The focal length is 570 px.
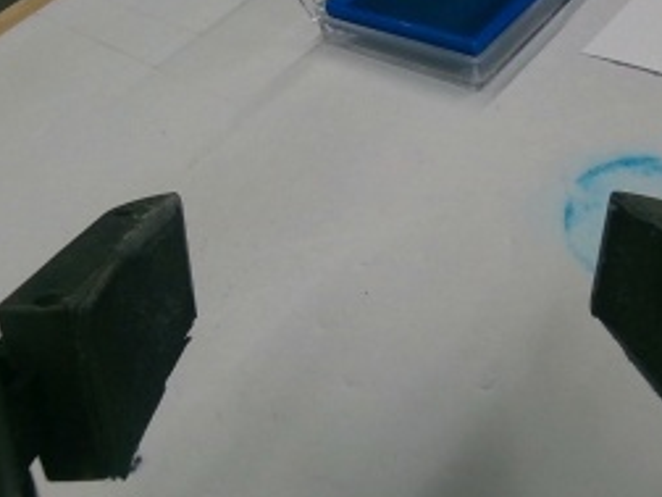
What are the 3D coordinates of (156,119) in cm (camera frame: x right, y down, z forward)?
(-7.8, -5.8, 26.4)

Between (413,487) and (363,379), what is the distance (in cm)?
3.2

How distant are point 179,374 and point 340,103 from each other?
0.12m

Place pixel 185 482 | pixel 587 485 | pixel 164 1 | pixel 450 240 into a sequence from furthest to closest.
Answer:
pixel 164 1 → pixel 450 240 → pixel 185 482 → pixel 587 485

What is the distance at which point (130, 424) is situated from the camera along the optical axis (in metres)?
0.08

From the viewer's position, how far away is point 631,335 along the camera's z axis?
0.307 ft

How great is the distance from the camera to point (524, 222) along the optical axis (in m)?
0.17

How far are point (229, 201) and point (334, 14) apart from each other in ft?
0.32

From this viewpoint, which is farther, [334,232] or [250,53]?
[250,53]

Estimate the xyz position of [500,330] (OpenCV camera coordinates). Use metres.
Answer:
(0.046, 0.022, 0.151)

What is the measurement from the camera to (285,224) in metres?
0.20

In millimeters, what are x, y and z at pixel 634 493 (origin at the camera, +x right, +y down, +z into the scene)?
(66, 53, 118)

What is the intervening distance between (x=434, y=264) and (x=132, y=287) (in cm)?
10.5

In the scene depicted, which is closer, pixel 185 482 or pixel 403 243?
pixel 185 482

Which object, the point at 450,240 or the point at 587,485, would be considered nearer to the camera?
the point at 587,485

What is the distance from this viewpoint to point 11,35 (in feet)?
1.23

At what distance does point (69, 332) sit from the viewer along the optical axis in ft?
0.23

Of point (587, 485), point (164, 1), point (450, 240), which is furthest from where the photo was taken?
point (164, 1)

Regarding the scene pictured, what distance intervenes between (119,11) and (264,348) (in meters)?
0.27

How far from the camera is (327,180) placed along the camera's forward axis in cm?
20.7

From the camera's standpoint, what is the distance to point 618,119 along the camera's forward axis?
184 mm

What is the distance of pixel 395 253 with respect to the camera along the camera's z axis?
17.7 centimetres

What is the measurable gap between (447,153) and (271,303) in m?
0.08
